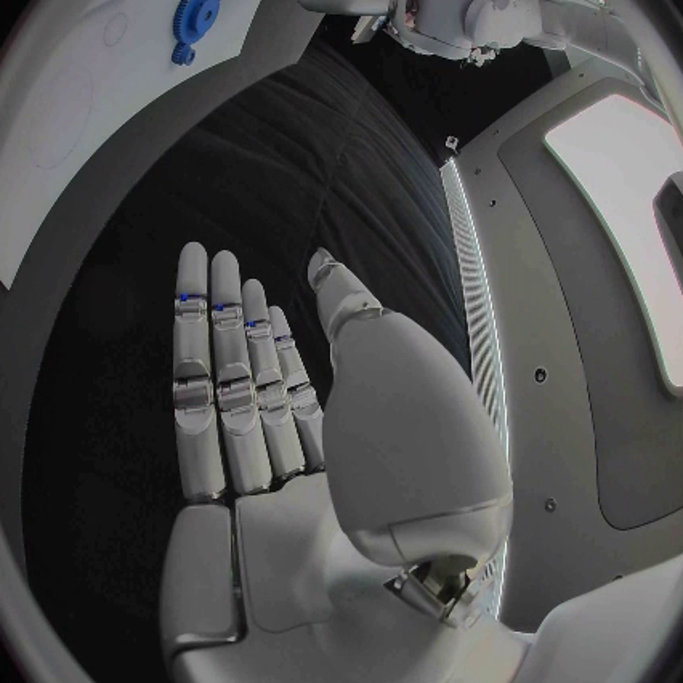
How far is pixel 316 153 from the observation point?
86.1cm

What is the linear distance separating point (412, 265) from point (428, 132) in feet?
6.958

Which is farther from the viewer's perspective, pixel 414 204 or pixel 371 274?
pixel 414 204

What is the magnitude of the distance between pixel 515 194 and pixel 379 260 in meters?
1.694

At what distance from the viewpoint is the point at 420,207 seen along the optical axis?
61.90 inches

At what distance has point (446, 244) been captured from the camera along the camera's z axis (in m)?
1.831

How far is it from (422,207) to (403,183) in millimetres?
271

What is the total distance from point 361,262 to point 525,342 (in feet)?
4.271

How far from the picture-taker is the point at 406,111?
1.952m

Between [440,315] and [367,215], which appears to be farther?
[440,315]

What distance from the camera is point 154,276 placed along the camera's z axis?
0.397 meters

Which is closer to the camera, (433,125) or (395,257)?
(395,257)

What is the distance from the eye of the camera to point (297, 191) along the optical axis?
0.744m

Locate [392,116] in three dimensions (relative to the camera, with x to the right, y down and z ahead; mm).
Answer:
(519, -1891, 1735)

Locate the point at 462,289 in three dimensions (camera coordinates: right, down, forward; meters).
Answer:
(1.172, -0.407, 1.859)

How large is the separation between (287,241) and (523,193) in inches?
83.44

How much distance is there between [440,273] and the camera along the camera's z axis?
5.008ft

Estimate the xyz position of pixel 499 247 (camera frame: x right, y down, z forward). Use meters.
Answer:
(1.415, -0.680, 1.545)

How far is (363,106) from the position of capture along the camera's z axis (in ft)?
4.366

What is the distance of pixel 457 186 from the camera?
2183 mm

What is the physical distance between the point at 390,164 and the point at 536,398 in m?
1.685

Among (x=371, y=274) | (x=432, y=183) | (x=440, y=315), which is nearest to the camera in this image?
(x=371, y=274)

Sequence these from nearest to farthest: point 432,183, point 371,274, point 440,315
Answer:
point 371,274 → point 440,315 → point 432,183
